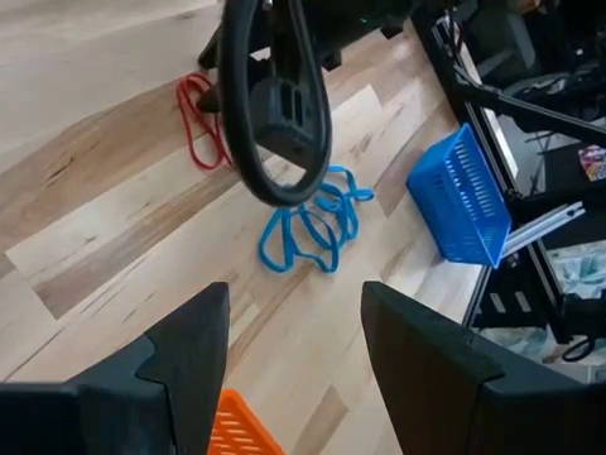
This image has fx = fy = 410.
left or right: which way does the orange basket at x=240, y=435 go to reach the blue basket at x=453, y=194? Right
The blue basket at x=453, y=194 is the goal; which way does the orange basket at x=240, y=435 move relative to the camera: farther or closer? Farther
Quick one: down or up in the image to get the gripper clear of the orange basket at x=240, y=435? Up
